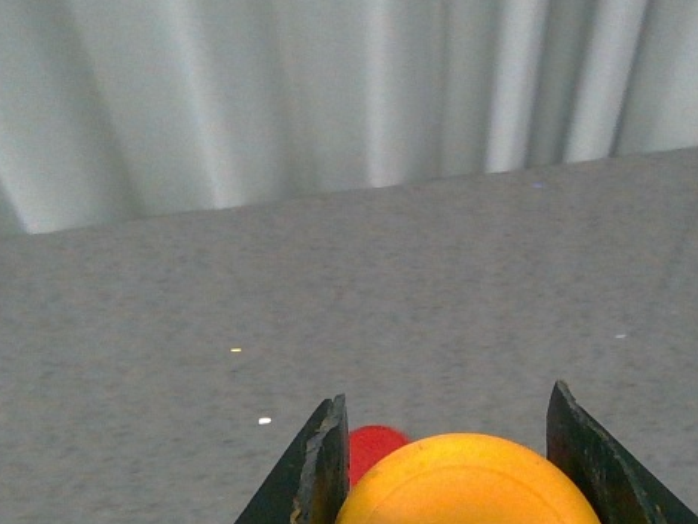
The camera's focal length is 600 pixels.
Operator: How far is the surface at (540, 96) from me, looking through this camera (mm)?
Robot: 531mm
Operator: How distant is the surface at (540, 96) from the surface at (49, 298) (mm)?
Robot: 443mm
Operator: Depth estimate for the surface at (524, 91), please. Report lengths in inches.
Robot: 20.1in
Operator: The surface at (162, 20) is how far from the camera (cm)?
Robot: 43.9cm
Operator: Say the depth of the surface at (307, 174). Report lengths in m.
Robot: 0.546m
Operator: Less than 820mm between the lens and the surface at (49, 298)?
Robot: Yes
